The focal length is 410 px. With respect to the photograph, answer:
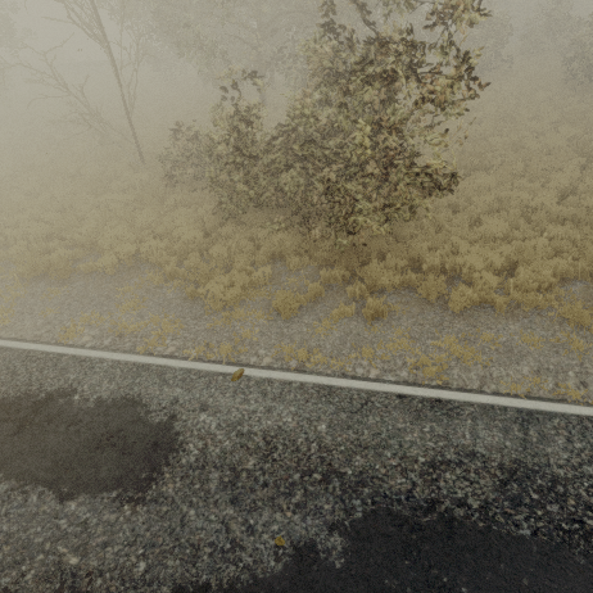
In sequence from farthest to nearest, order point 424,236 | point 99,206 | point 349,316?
1. point 99,206
2. point 424,236
3. point 349,316

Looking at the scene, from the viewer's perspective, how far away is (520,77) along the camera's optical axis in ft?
66.2

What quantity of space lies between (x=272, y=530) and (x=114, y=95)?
28805 millimetres

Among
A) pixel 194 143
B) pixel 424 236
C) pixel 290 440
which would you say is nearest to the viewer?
pixel 290 440

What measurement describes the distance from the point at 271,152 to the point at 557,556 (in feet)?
29.8

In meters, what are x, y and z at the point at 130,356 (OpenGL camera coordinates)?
(-3.18, -1.11, -8.12)

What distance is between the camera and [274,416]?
21.9 ft

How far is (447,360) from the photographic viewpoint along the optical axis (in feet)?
24.1

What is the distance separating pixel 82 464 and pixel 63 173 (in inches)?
539

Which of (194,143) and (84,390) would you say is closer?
(84,390)

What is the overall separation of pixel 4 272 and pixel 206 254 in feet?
18.1

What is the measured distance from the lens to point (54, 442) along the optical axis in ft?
22.1

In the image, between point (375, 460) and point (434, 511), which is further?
point (375, 460)

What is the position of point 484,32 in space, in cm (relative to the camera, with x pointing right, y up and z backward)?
(1028, 1441, -2101)

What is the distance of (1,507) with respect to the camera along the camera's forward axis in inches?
236

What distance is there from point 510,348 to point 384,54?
5.53 metres

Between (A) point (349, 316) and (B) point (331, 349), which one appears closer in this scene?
(B) point (331, 349)

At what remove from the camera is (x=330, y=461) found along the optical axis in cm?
597

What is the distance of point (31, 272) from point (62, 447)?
5.99 m

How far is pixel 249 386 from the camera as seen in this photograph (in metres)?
7.20

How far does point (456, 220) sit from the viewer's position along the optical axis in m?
10.7

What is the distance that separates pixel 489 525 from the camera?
5100mm

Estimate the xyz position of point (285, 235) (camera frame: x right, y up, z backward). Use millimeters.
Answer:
(-263, 1614, -10569)
